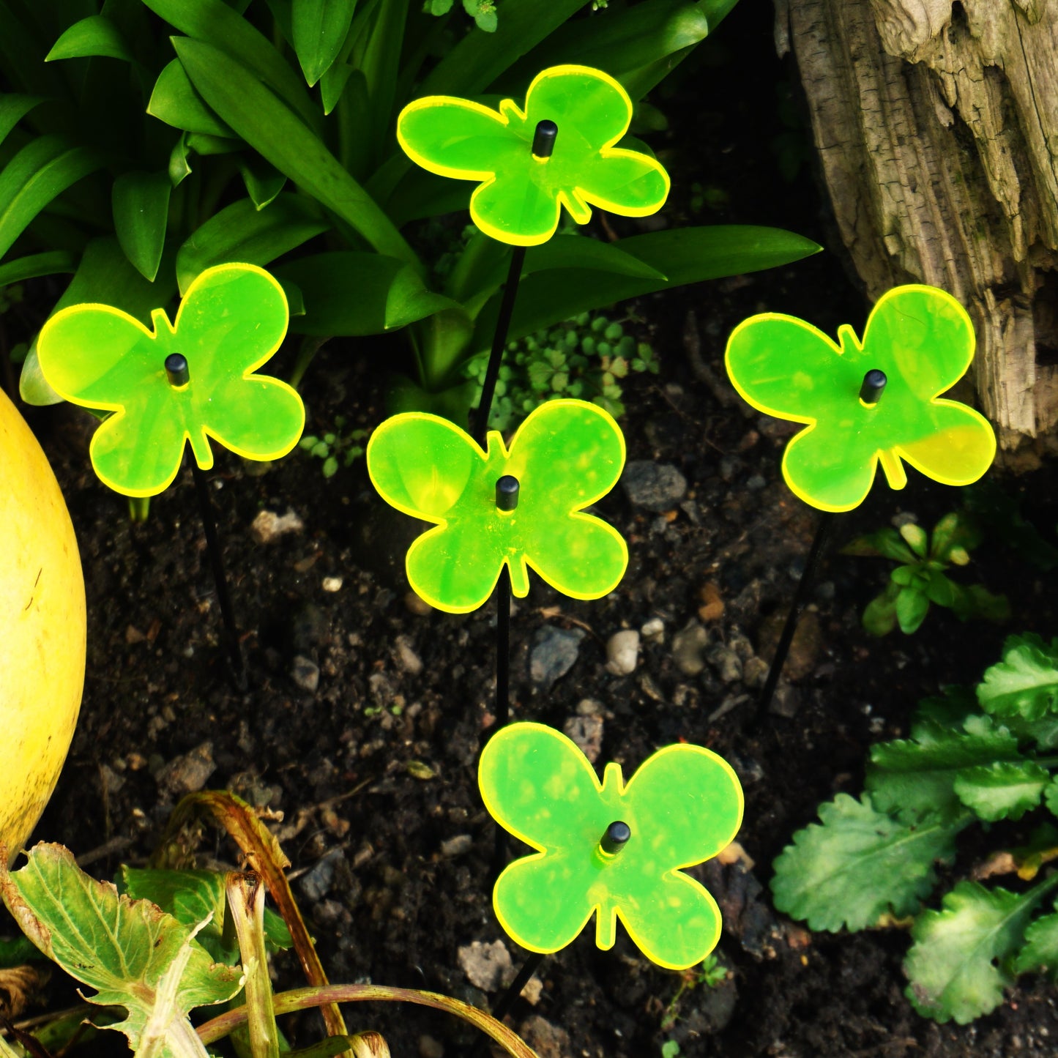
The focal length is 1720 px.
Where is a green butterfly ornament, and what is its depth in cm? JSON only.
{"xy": [867, 395], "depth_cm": 45.6}
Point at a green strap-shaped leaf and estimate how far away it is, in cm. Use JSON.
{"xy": [287, 144], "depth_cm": 55.0}
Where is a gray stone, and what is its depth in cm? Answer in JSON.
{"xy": [653, 485], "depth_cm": 62.8}
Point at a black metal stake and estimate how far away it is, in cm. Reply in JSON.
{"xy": [213, 539], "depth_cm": 52.8}
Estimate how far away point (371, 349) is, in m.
0.653
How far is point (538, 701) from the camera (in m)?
0.593
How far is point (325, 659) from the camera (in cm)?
60.0
